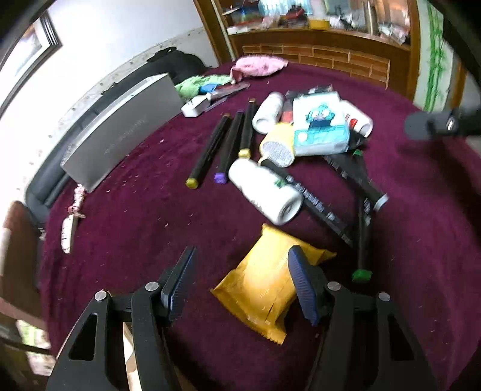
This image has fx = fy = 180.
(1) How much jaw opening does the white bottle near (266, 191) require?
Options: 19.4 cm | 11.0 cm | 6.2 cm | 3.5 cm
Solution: 3.5 cm
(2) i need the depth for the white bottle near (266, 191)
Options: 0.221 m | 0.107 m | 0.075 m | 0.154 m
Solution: 0.154 m
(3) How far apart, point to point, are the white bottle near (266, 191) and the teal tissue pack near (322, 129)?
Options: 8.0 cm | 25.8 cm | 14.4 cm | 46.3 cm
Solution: 8.0 cm
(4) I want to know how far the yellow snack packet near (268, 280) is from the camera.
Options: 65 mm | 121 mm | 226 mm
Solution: 121 mm
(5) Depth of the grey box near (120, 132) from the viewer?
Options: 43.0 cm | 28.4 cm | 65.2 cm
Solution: 28.4 cm
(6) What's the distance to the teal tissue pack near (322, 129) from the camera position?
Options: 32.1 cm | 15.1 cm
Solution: 15.1 cm
